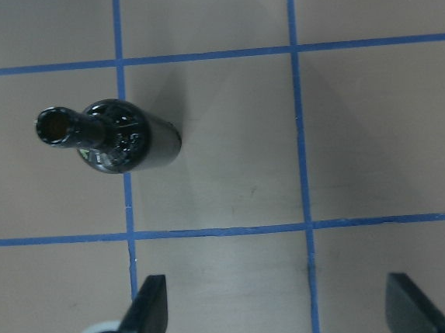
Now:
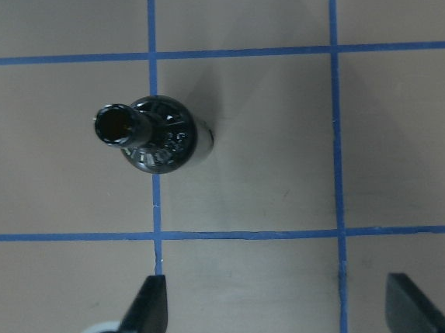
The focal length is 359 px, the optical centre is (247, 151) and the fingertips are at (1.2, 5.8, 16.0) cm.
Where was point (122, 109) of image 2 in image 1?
[62, 112]
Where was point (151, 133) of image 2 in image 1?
[104, 135]
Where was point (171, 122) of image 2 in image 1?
[124, 124]
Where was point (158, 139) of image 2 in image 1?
[109, 140]
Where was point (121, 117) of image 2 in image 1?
[61, 119]
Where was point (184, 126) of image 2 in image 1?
[138, 128]
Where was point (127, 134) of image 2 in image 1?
[66, 135]
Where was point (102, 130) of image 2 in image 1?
[43, 131]
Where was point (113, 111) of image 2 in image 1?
[53, 114]
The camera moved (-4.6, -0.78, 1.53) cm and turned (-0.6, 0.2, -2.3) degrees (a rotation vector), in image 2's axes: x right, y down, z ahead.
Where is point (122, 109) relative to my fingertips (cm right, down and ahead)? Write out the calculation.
Same point in image 1: (62, 112)
Lens distortion: small
Without the rotation = (62, 112) rotated by (0.6, -0.2, 2.3) degrees = (62, 101)
Parallax in x = 62 − 122 = -60 px
Pixels from centre = 62 − 247 = -185 px
Depth = (focal length × move right − pixels from centre × move ahead) / parallax = (359 × (-4.6) − (-185) × 1.53) / (-60) = (-1651.4 − (-283.05)) / (-60) = -1368.35 / (-60) = 22.8 cm
Right of the camera = (x − centre x) × depth / focal length = (122 − 247) × 22.8 / 359 = -7.9 cm
Down from the camera = (y − centre y) × depth / focal length = (109 − 151) × 22.8 / 359 = -2.7 cm
Offset = (right, down, depth) − fingertips = (-7.9, -2.7, 22.8) − (1.2, 5.8, 16.0) = (-9.1, -8.5, 6.8) cm
Would closing now pinch that exact spot? no
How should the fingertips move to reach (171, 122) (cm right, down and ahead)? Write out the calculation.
Same point in image 1: (124, 124)
Lens distortion: small
Without the rotation = (124, 124) rotated by (0.6, -0.2, 2.3) degrees = (124, 115)
Parallax in x = 124 − 171 = -47 px
Pixels from centre = 124 − 247 = -123 px
Depth = (focal length × move right − pixels from centre × move ahead) / parallax = (359 × (-4.6) − (-123) × 1.53) / (-47) = (-1651.4 − (-188.19)) / (-47) = -1463.21 / (-47) = 31.1 cm
Right of the camera = (x − centre x) × depth / focal length = (171 − 247) × 31.1 / 359 = -6.6 cm
Down from the camera = (y − centre y) × depth / focal length = (122 − 151) × 31.1 / 359 = -2.5 cm
Offset = (right, down, depth) − fingertips = (-6.6, -2.5, 31.1) − (1.2, 5.8, 16.0) = (-7.8, -8.3, 15.1) cm
Would closing now pinch that exact spot? no
